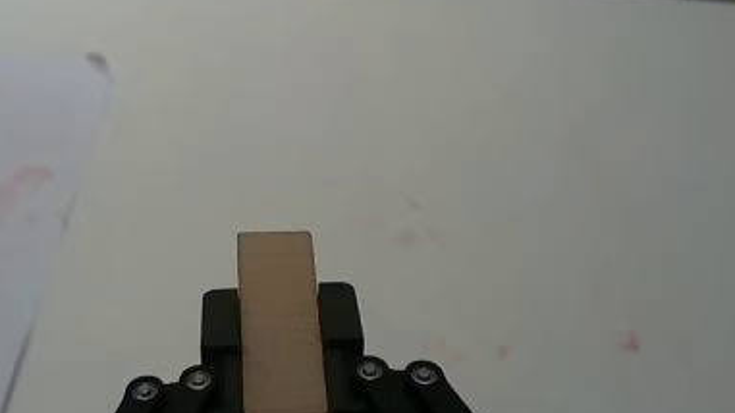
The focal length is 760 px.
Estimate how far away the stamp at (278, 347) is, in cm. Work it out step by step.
Real size ≈ 1.7 cm
Opposite edges: (241, 348), (324, 346)
Apparent size = sqrt((324 - 241)^2 + (348 - 346)^2) = 83 px
Depth = focal length * real size / apparent size = 760 * 1.7 / 83 = 15.6 cm
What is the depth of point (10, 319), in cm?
25.5
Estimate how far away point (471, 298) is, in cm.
27.2
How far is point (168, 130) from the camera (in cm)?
32.2
